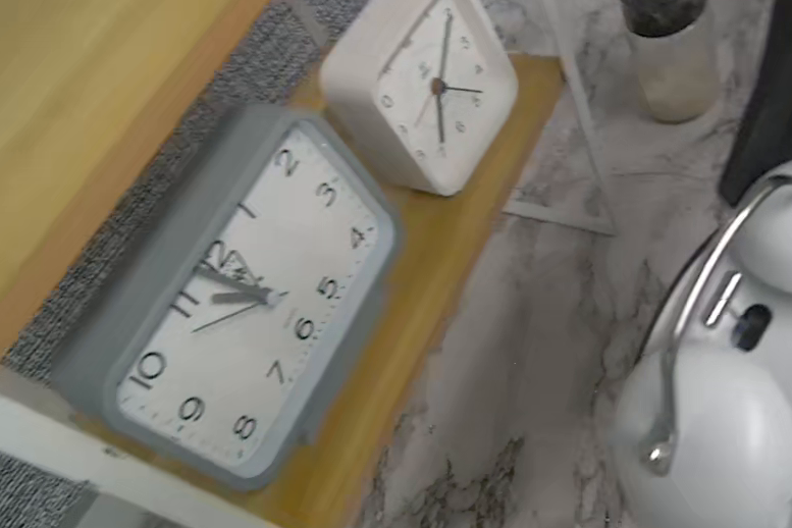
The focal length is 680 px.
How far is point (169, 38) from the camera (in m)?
0.21
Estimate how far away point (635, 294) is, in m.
0.48
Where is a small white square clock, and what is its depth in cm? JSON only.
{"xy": [417, 77], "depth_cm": 34.3}
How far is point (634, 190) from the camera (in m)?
0.52
